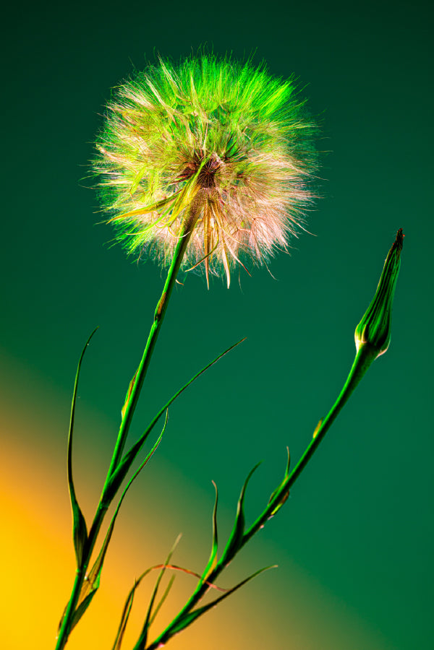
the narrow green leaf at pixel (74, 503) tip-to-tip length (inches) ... 3.5
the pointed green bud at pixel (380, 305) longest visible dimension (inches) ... 1.6
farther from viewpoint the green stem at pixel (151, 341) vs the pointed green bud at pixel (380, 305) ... green stem
